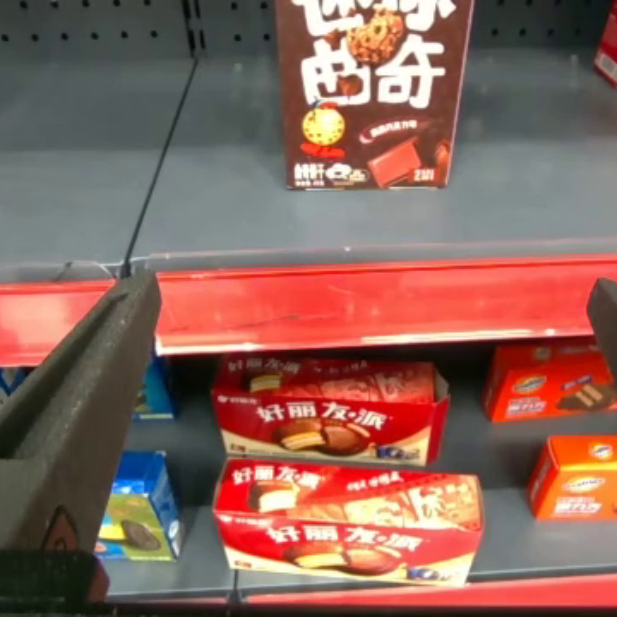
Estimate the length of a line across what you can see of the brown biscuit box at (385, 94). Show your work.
True span ≈ 8.9 cm
Edge pixels: (281, 94), (458, 94)
Span in pixels = 458 − 281 = 177 px
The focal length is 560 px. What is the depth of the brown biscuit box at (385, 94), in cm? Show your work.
Distance = focal length × true span / span in pixels = 560 × 8.9 / 177 = 28.2 cm
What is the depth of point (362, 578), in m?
0.561
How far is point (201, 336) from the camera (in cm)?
28.2
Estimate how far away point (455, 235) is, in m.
0.284
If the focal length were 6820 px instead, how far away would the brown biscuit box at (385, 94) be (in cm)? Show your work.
Distance = focal length × true span / span in pixels = 6820 × 8.9 / 177 = 342.9 cm
